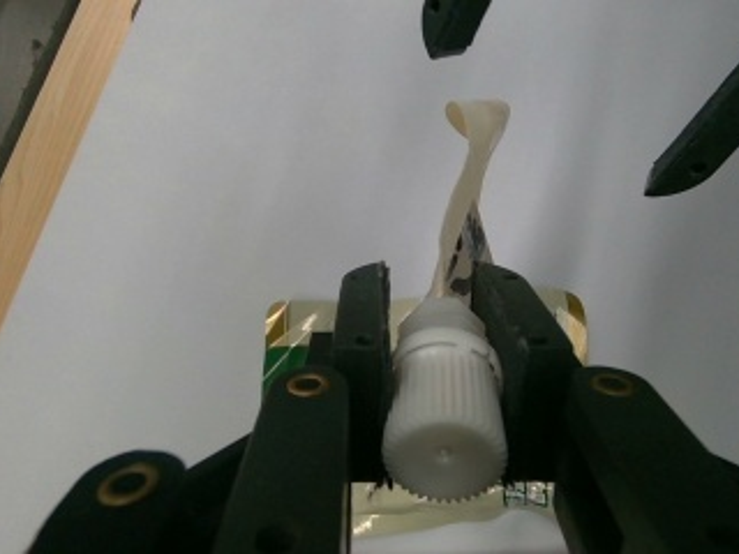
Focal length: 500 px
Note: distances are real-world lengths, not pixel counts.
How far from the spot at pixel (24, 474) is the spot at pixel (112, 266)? 14.7 centimetres
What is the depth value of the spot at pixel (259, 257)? 32.6 centimetres
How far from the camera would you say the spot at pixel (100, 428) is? 32.5 centimetres
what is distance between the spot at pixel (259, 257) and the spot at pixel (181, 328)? 6.9 centimetres
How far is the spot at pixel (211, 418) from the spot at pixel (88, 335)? 11.1 centimetres
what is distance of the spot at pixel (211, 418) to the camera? 30.8 centimetres
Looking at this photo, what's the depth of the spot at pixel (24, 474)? 33.0 centimetres
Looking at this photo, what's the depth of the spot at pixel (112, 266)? 35.2 centimetres
